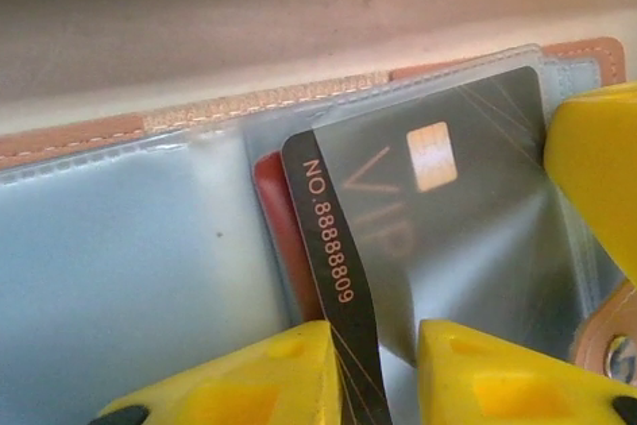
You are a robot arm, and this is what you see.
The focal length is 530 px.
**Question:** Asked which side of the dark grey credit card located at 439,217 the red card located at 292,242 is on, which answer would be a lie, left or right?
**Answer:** Right

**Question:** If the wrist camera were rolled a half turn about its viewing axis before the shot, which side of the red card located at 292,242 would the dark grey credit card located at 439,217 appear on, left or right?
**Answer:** Left

